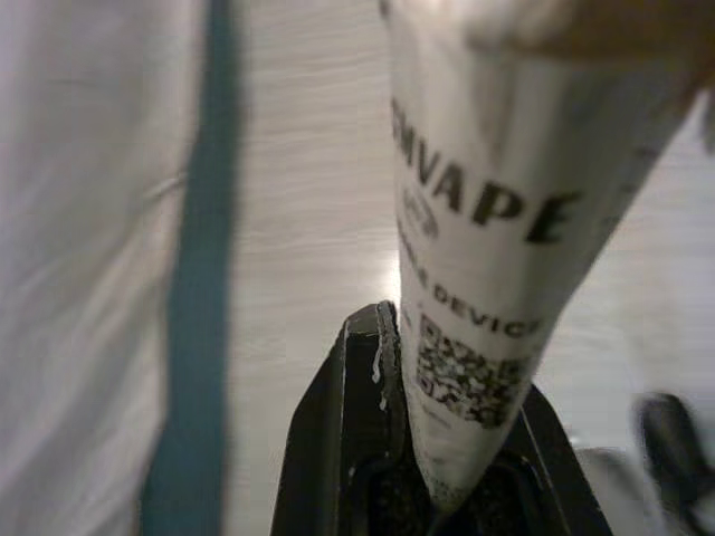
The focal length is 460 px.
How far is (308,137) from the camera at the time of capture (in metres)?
0.831

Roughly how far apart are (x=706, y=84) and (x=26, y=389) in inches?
18.20

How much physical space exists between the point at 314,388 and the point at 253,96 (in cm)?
87.6

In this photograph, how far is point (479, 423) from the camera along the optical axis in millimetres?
55

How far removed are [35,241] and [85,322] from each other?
0.085m

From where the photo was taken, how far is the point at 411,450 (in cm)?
6.1

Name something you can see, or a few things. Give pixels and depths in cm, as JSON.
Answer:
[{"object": "printed paper packet", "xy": [480, 222], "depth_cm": 4.9}]

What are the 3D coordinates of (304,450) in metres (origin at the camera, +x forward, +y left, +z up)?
(0.061, 0.007, -0.024)

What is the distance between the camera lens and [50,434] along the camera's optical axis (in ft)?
1.262

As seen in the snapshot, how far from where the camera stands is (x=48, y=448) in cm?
38.2

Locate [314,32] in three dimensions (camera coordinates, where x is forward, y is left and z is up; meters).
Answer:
(0.849, 0.079, 0.457)

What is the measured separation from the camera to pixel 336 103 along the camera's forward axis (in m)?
0.831

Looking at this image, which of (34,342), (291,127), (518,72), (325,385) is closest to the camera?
(518,72)

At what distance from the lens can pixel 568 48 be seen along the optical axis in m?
0.042

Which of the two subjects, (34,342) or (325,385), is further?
(34,342)

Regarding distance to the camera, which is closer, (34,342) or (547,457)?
(547,457)

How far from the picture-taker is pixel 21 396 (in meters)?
0.368

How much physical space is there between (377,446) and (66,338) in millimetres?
437
